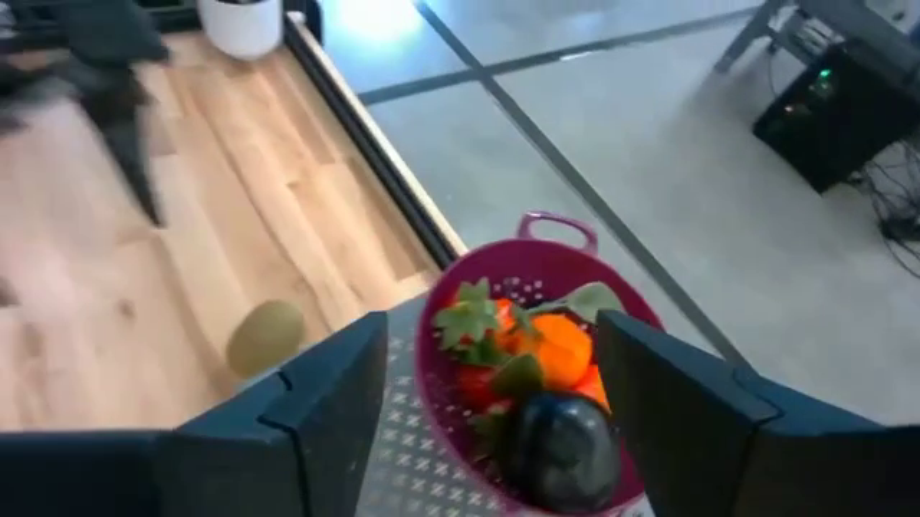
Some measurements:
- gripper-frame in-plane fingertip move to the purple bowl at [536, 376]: 31 mm to the right / 89 mm down
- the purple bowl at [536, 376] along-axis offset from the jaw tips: 111 mm
